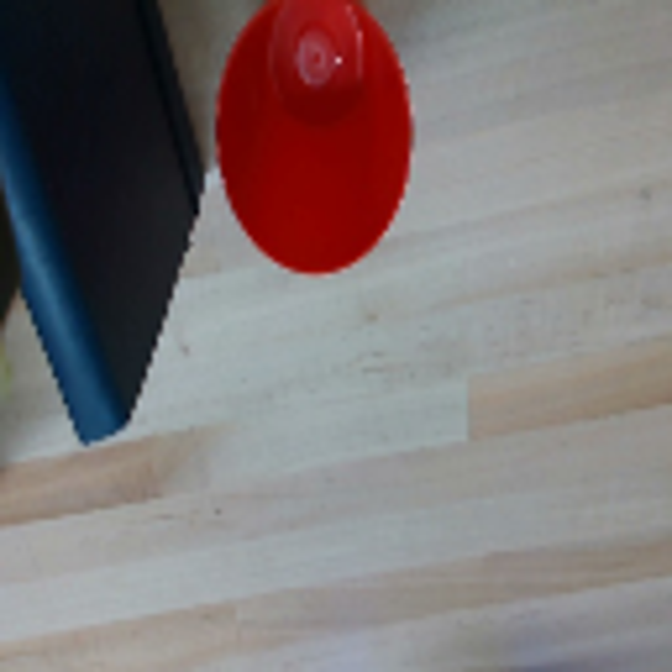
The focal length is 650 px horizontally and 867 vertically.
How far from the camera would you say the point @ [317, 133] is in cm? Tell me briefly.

Around 30.7 cm.

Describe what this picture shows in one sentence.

A shiny red oval object with a rounded raised part and a dark blue and black angular object are seen over a pale wooden surface.

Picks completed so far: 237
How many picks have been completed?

237 picks

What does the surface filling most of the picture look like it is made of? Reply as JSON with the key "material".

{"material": "wood"}

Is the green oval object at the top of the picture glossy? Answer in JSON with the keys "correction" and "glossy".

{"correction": "The oval object at the top is red, not green.", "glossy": true}

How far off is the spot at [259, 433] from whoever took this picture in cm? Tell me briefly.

Around 38.4 cm.

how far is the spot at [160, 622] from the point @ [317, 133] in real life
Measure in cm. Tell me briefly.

About 27.4 cm apart.

